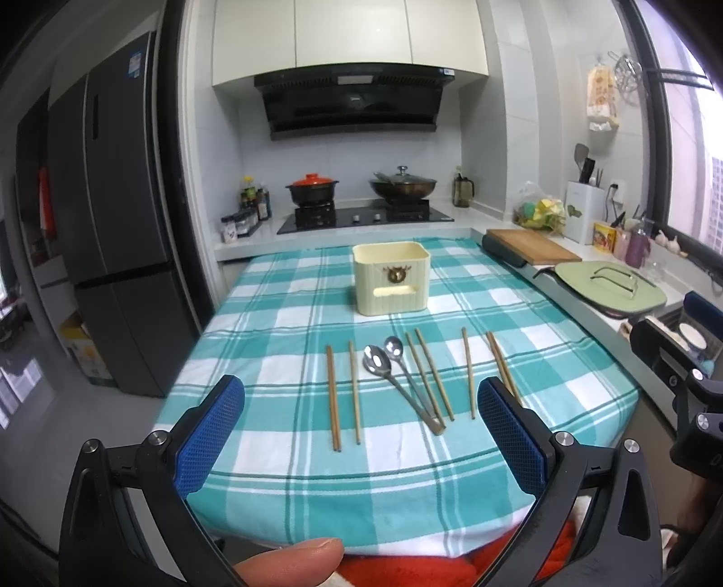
Q1. Would you mind estimating how wide the red-lidded pot is? Tell me briefly.
A1. 20.1 cm or so.

Q2. How far apart are the red-lidded pot at x=310, y=192 and the teal checked cloth at x=410, y=490 in real space, point to point? Tell me briefly.
A2. About 116.3 cm, straight-line.

Q3. From the camera's point of view, which is nearer: the teal checked cloth or the red-lidded pot? Answer in a sentence.
A3. It's the teal checked cloth.

